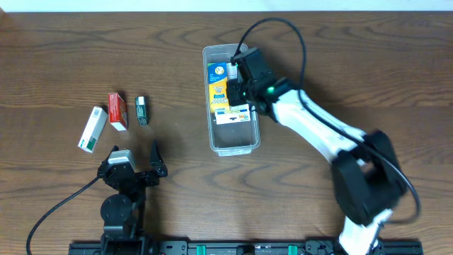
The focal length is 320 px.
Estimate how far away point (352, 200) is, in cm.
48.0
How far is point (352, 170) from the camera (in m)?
0.46
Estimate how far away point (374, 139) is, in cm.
47.8
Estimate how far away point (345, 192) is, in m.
0.48
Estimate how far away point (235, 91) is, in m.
0.79
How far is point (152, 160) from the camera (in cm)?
70.5
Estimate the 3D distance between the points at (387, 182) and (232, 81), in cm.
41.7
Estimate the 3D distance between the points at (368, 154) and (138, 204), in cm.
45.8
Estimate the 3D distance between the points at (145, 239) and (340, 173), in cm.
41.1
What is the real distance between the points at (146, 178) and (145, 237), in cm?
12.3
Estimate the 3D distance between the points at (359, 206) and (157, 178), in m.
0.44
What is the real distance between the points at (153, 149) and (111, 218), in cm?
19.2
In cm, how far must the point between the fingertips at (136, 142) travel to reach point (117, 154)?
5.2
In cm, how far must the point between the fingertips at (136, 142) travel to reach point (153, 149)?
6.1
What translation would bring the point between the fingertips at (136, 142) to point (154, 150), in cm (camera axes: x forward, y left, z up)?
-3.9, -5.2, -1.6
